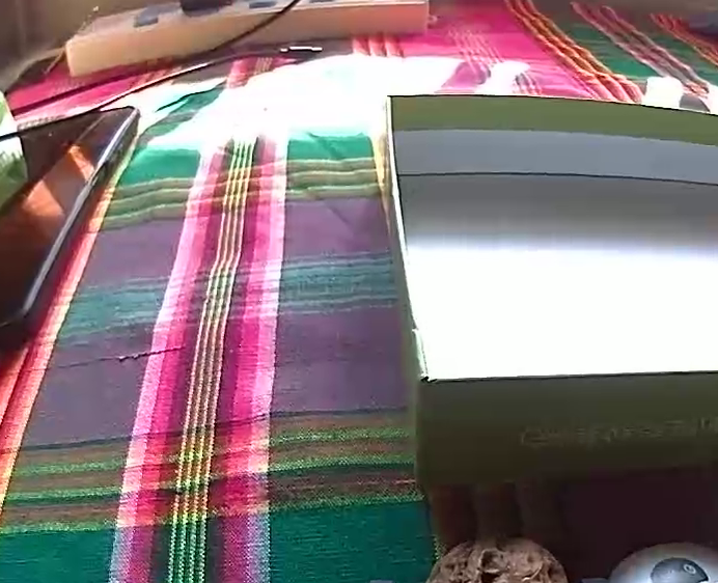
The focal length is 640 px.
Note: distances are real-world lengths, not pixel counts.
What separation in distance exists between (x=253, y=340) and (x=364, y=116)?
0.155 metres

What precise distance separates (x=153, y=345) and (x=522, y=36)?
1.163ft

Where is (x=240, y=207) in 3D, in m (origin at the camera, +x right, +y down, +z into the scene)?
(-0.045, -0.033, 0.240)

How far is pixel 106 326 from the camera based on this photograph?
0.195 m

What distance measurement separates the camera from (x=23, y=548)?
0.136 meters

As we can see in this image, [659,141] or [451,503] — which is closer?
[451,503]

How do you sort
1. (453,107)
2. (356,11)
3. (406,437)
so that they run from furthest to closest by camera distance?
(356,11)
(453,107)
(406,437)

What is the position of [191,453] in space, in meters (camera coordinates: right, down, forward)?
(-0.043, 0.039, 0.154)

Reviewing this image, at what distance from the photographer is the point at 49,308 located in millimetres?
206

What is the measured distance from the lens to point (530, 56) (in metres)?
0.386

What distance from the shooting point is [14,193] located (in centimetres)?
28.7

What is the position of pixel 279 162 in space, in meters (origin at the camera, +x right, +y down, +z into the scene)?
(-0.034, -0.055, 0.266)

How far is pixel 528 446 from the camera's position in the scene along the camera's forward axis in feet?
0.432

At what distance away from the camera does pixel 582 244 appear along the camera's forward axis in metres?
0.212

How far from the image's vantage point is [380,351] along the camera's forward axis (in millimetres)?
177

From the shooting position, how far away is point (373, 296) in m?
0.196

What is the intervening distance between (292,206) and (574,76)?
0.704 feet

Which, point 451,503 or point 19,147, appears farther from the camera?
point 19,147

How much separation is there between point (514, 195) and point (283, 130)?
0.115m

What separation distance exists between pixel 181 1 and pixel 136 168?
0.687 feet

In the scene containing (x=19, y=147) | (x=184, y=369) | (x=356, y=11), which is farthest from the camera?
(x=356, y=11)

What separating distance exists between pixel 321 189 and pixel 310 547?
14.9cm

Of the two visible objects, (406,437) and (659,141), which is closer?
(406,437)
